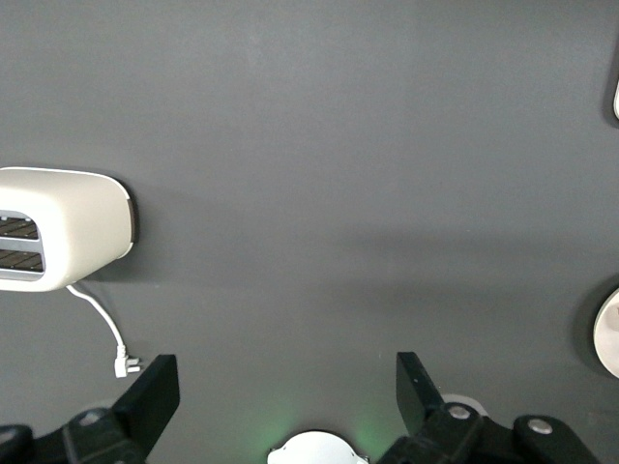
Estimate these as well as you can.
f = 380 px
Left/right offset of the toaster @ (59, 227) with respect to the end effector?
[1] 28.9cm to the left
[2] 28.9cm to the right
1
Which vertical adjustment, up or down in the camera picture, aims the jaws straight at the toaster @ (59, 227)?
[1] up
[2] down
1
How far is the toaster @ (59, 227) in front of your fingers, counting only the gripper's forward direction?
[1] 14.9cm
[2] 27.9cm
2
